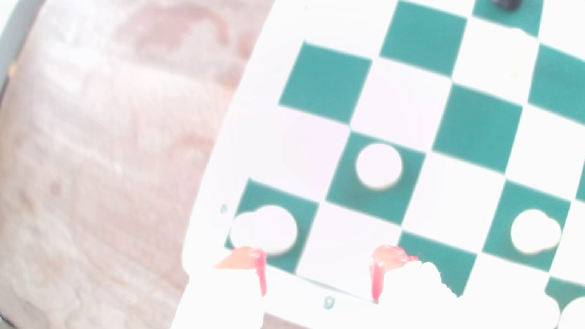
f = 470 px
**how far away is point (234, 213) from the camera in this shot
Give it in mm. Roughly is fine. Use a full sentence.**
The picture puts point (234, 213) at a depth of 214 millimetres.

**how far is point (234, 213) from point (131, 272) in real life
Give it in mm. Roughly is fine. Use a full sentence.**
The straight-line distance between point (131, 272) and point (234, 213) is 68 millimetres.

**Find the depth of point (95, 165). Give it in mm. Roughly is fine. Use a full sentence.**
The z-distance from the camera to point (95, 165) is 233 millimetres.

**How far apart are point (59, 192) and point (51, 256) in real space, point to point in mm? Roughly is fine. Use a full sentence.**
Between point (59, 192) and point (51, 256), the distance is 40 millimetres.

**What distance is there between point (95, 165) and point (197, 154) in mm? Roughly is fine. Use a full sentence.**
Measured in 3D, the distance from point (95, 165) to point (197, 154) is 64 millimetres.

